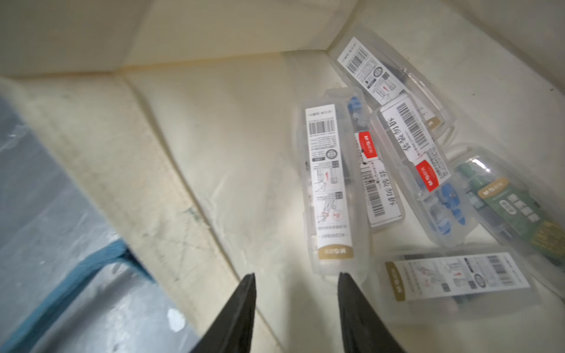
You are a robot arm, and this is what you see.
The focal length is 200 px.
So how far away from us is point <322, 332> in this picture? Roughly 13.8 cm.
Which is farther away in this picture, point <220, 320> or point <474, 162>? Probably point <474, 162>.
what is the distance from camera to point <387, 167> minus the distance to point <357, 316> Around 10.2 cm, I think.
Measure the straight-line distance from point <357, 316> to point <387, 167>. Somewhere around 12.8 cm.
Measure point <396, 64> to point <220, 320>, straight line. Around 21.2 cm.
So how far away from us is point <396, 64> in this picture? Maybe 17.8 cm.
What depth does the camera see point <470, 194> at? Its depth is about 16.7 cm.
